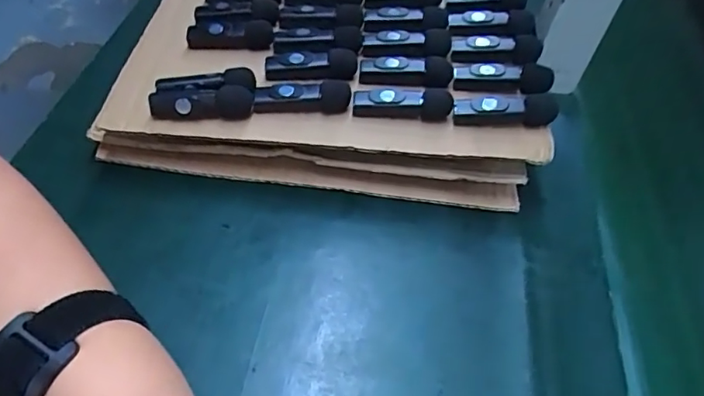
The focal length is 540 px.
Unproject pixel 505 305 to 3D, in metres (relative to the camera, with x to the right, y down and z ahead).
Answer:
(0.091, 0.064, 0.321)

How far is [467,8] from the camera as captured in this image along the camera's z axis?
42.3 centimetres

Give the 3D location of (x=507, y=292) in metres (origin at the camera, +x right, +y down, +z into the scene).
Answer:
(0.093, 0.057, 0.325)

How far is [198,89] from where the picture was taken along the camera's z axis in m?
0.346

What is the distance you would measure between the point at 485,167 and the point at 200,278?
19.5 cm

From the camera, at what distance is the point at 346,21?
405mm

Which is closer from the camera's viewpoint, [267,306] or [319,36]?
[267,306]

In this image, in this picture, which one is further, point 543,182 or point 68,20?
point 68,20

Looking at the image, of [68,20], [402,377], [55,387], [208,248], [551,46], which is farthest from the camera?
[68,20]

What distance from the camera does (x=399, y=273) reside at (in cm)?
33.0

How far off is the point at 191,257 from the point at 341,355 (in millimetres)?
114

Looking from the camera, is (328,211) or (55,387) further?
(328,211)

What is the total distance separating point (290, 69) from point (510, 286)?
20.3 centimetres

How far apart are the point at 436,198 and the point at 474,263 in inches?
2.19

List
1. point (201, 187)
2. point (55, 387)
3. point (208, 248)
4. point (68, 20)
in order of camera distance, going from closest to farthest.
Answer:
point (55, 387), point (208, 248), point (201, 187), point (68, 20)

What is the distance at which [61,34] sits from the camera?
1.697 metres

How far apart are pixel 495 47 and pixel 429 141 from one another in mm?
99

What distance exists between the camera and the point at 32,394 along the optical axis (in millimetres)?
212

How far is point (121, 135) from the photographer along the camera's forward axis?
14.34 inches

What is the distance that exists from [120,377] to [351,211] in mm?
188

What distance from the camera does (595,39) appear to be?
1.311 ft

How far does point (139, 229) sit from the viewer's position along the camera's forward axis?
349mm

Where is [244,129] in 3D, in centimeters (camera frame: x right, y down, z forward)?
(-6.9, -4.4, 34.1)
